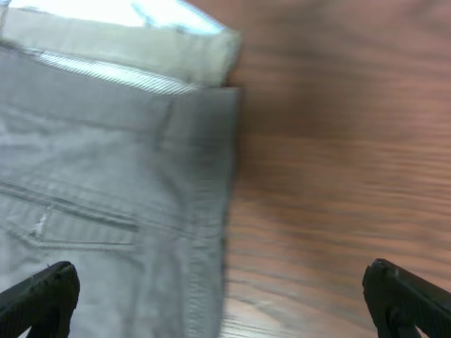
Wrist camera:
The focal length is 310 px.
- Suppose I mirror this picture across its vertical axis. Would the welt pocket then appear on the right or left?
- right
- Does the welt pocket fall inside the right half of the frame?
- no
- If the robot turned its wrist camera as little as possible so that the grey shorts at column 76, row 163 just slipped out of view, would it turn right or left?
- right
